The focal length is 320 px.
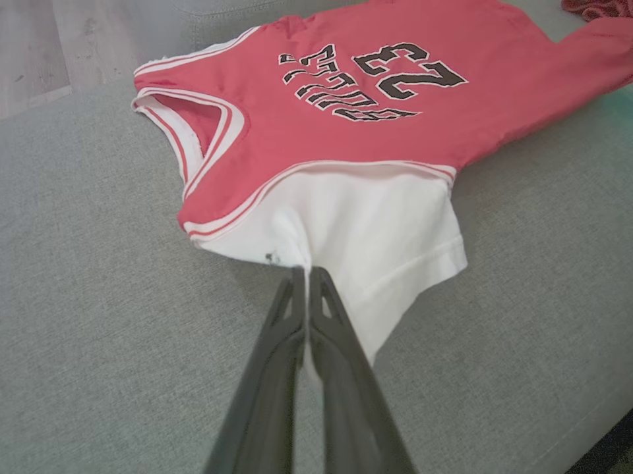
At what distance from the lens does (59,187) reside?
0.246 metres

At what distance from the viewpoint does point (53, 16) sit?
3.916 ft

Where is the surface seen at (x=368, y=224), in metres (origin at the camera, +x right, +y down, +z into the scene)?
(0.025, -0.006, 0.153)

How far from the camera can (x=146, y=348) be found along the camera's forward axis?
0.181m

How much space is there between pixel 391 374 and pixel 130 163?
250mm

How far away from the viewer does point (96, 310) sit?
0.192 metres

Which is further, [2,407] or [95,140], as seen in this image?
[95,140]

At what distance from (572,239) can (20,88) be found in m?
1.384

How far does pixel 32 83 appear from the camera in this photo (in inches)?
37.48

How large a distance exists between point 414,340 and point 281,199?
0.115m

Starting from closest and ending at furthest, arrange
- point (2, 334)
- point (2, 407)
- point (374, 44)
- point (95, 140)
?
point (2, 407) < point (2, 334) < point (95, 140) < point (374, 44)

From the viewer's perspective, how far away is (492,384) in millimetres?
184

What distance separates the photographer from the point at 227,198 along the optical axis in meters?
0.202

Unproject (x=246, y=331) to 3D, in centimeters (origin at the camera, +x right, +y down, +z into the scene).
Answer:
(-4.2, 5.6, 18.8)

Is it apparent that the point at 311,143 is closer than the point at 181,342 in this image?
No

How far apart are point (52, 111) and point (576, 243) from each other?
0.485 m

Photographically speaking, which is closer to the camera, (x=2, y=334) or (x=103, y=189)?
(x=2, y=334)

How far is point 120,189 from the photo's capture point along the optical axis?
0.242 meters

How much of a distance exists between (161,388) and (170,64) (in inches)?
12.35

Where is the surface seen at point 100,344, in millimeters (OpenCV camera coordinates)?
(-128, 64, 181)

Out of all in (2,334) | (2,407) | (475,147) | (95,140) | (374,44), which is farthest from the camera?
(374,44)

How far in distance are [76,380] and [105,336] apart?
0.092 feet

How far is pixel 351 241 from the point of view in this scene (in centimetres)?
14.7
